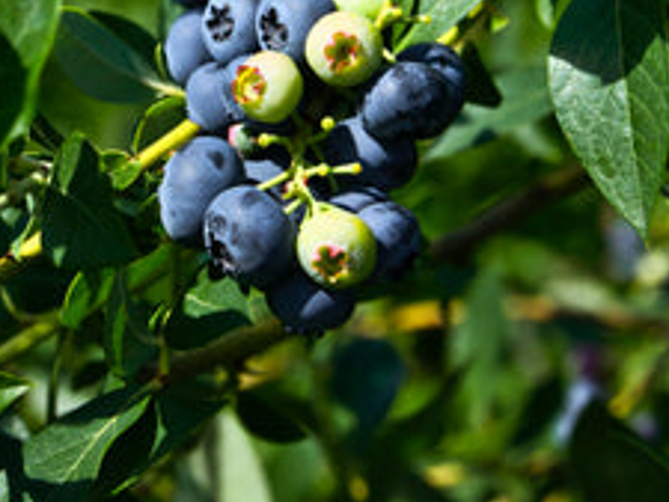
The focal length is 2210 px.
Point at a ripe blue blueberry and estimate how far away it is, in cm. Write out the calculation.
Position in the image: (197, 185)
Edge pixels: (167, 236), (221, 141)
Size in the image = √((221 - 167)² + (236 - 141)²) = 109 px
Real size ≈ 1.6 cm
Distance = focal length × real size / size in the image = 2210 × 1.6 / 109 = 32.4 cm
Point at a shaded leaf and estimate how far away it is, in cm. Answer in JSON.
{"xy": [616, 78], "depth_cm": 34.5}
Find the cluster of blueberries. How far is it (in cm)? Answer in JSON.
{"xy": [275, 37], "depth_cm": 33.6}
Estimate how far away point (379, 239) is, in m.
0.332
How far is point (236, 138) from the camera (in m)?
0.342
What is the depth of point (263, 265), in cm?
32.7
